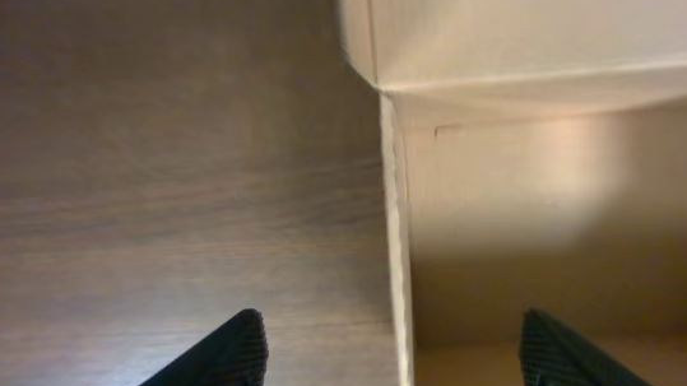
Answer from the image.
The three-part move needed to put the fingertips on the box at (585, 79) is 7cm right, 4cm up and 9cm forward.
